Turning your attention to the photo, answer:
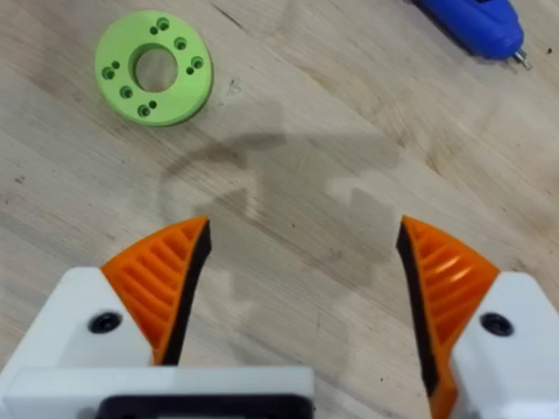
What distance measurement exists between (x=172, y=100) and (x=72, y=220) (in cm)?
13.3

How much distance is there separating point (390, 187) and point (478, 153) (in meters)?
0.090

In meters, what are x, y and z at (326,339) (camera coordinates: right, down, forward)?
(0.045, 0.123, 0.405)

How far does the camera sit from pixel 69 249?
0.367 metres

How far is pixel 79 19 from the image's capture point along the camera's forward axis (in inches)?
13.40

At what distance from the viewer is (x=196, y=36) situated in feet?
1.101

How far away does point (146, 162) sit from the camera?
1.191 feet

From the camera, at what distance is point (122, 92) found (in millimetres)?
340

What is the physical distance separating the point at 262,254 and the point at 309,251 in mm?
43

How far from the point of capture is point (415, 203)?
1.297 ft

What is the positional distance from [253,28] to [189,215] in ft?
0.554

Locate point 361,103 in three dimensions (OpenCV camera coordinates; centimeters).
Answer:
(7.3, -9.5, 37.6)

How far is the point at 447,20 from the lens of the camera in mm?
348

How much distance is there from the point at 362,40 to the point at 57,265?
12.87 inches

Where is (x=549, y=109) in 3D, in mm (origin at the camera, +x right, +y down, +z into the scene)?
(256, -95, 398)

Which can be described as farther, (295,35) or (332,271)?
(332,271)

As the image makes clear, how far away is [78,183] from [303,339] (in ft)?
0.796

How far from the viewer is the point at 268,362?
0.401 meters

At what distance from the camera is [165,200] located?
0.369 metres
